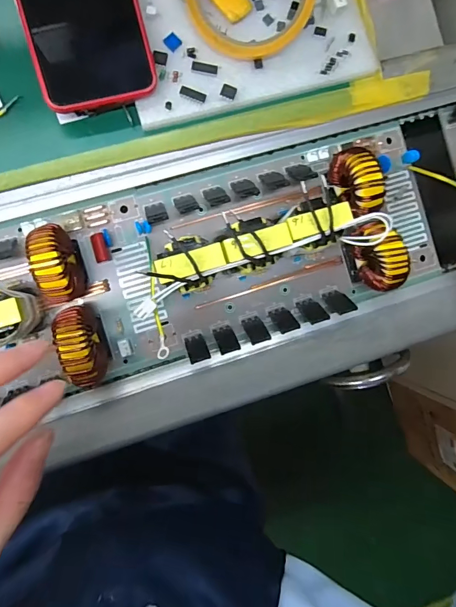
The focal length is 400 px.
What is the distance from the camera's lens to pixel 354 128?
0.323 meters

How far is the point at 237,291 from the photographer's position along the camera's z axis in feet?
1.040

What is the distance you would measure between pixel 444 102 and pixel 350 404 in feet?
3.803

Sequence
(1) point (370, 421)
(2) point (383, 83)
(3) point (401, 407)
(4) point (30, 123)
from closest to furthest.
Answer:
1. (4) point (30, 123)
2. (2) point (383, 83)
3. (3) point (401, 407)
4. (1) point (370, 421)

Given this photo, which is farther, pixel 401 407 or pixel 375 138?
pixel 401 407

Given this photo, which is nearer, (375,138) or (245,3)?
(245,3)

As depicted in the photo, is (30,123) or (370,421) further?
(370,421)

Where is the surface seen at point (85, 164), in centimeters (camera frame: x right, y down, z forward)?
(-10.3, -10.1, 27.8)

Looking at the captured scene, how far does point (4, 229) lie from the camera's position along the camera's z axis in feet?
0.930

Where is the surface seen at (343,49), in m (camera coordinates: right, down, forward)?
(0.087, -0.193, 0.290)

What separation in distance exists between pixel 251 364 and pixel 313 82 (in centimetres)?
22.0

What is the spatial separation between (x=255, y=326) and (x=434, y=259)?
167mm

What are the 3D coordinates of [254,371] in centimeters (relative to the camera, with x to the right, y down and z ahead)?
(2.1, 5.2, 31.7)

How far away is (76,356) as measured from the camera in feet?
0.834

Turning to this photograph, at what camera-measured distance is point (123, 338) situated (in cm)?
30.4

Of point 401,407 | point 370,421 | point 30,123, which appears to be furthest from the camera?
point 370,421

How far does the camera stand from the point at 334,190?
0.315 m

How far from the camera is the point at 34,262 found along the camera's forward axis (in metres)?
0.247

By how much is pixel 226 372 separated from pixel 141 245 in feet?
0.386

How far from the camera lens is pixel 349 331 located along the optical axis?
317mm

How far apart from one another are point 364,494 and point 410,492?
0.445ft

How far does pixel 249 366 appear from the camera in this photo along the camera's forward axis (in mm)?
317

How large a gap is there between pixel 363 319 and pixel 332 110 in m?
0.166
